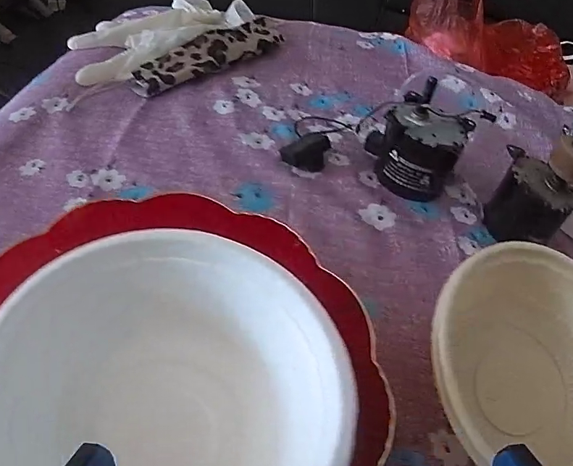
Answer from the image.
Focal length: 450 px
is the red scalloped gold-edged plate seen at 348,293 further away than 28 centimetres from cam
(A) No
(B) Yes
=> A
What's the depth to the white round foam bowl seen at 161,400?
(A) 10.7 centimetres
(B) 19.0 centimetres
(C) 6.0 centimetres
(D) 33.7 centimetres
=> B
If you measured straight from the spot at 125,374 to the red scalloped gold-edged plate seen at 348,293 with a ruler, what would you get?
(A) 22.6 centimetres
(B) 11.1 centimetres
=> B
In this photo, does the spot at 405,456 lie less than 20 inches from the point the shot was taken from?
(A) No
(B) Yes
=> B
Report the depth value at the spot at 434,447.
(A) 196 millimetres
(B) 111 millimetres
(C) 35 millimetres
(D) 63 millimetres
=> A
